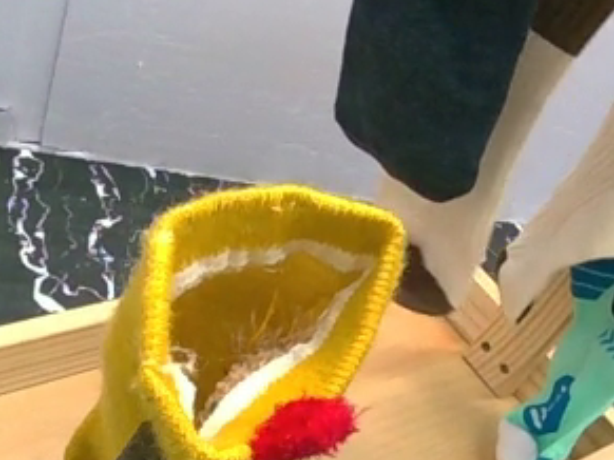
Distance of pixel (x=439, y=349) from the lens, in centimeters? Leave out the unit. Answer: 71.9
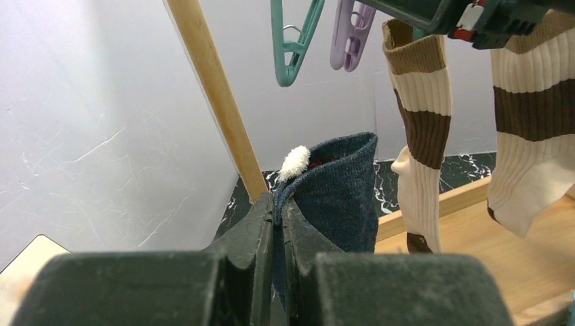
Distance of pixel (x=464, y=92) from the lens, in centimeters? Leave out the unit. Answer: 62.1
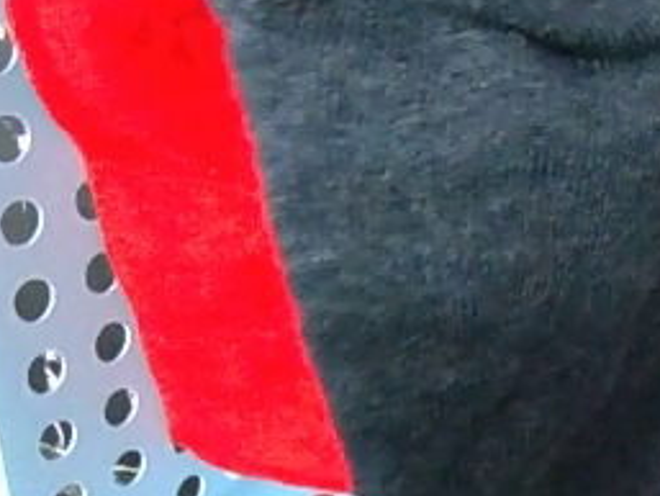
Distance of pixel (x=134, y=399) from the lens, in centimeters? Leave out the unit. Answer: 24.0
